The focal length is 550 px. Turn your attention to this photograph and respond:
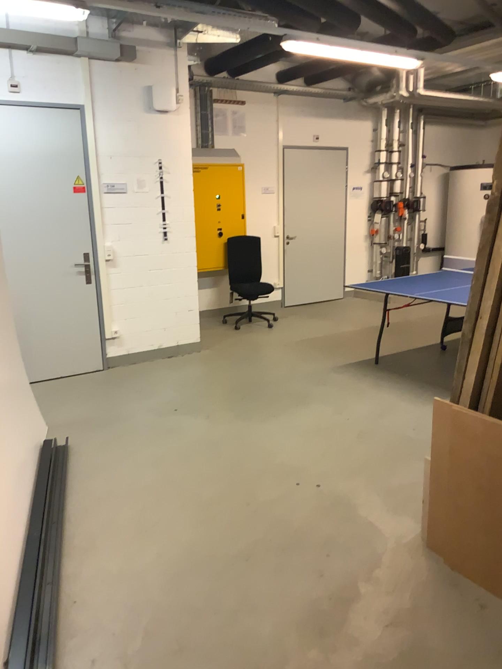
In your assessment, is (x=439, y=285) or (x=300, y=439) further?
(x=439, y=285)

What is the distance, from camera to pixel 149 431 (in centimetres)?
380

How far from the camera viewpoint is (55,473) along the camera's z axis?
317 cm

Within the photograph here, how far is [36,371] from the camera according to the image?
488cm

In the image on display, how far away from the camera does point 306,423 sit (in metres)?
3.87

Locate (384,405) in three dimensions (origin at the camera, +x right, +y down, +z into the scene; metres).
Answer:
(1.01, 0.58, 4.15)

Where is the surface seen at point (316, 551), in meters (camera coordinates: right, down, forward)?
(0.29, 1.00, 2.46)

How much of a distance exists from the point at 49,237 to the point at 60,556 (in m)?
3.03

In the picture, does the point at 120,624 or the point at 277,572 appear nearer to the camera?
the point at 120,624

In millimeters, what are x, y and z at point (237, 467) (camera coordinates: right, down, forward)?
(-70, 825, 3250)

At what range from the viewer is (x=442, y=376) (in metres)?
4.72

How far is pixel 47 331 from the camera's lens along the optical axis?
16.0ft

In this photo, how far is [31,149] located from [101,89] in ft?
2.77

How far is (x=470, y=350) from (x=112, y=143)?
389cm

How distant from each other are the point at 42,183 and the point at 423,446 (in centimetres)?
363

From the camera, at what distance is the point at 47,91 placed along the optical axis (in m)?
4.55

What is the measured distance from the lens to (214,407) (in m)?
4.22

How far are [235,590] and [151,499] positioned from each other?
2.79ft

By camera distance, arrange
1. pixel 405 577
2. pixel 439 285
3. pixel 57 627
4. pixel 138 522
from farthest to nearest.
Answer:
pixel 439 285
pixel 138 522
pixel 405 577
pixel 57 627

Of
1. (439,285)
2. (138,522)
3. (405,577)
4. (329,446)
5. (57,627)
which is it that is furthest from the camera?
(439,285)

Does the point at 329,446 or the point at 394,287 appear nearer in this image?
the point at 329,446

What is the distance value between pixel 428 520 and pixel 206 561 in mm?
983

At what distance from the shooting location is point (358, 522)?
8.75ft
